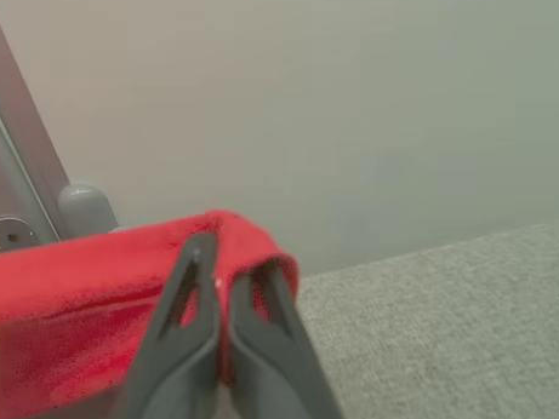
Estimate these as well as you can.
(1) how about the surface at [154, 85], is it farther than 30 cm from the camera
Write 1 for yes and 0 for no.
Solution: 1
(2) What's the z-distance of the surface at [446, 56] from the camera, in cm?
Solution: The surface at [446, 56] lies at roughly 45.9 cm from the camera.
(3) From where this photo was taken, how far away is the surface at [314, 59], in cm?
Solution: In this image, the depth of the surface at [314, 59] is roughly 44.3 cm.
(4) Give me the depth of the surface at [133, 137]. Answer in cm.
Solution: In camera coordinates, the surface at [133, 137] has a depth of 45.2 cm.
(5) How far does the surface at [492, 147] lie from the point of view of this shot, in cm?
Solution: The camera sees the surface at [492, 147] at a depth of 51.2 cm.
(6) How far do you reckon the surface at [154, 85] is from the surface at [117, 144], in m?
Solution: In the real scene, the surface at [154, 85] and the surface at [117, 144] are separated by 0.058 m, point to point.
